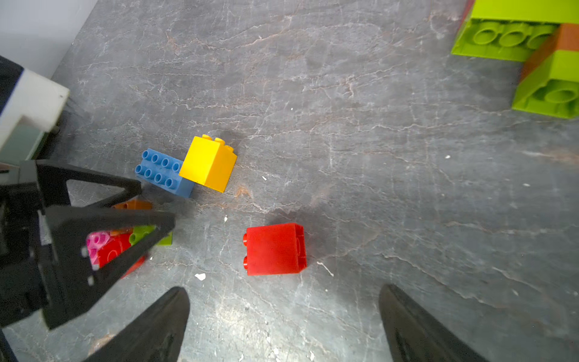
**Which side of the blue brick at pixel x=157, y=170 needs a block so the long lime green brick at pixel x=505, y=28 can't slide sideways into it, right or left, from the camera's view?**
right

**When the wrist drifts left in the image from above the long lime green brick at pixel x=505, y=28, is it going away from or toward the yellow brick at pixel x=210, y=159?**
toward

**In the camera's view, would moving the gripper a little to the left bring it sideways nearer to the yellow brick at pixel x=210, y=159?**
yes

**If the blue brick at pixel x=157, y=170 were picked up and set down right beside the long lime green brick at pixel x=505, y=28, would it have moved mostly away from the camera or toward the camera?**
toward the camera

**To stretch a string straight from the camera to one object, which needs the longer string, the long lime green brick at pixel x=505, y=28 or the blue brick at pixel x=157, y=170?**
the blue brick

